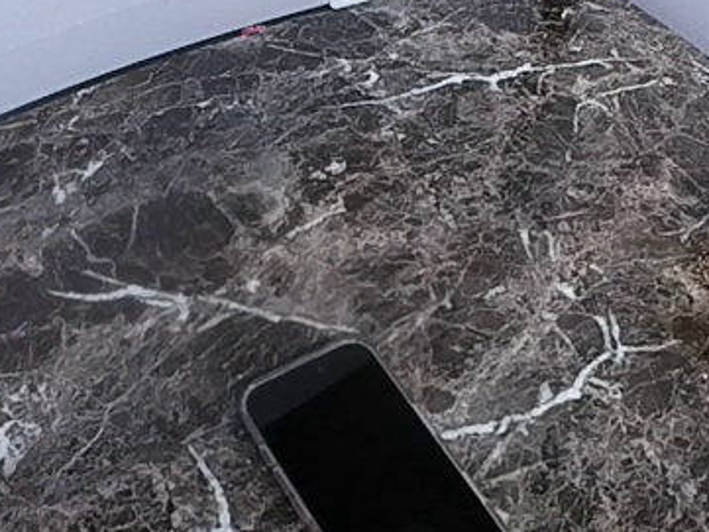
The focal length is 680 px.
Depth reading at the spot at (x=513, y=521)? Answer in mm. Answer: 296 mm
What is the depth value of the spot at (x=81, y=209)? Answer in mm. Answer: 388 mm
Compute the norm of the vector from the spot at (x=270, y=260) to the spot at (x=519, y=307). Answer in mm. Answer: 144 mm
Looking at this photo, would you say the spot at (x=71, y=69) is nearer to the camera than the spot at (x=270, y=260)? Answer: no
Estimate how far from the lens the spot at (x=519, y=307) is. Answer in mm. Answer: 377 mm
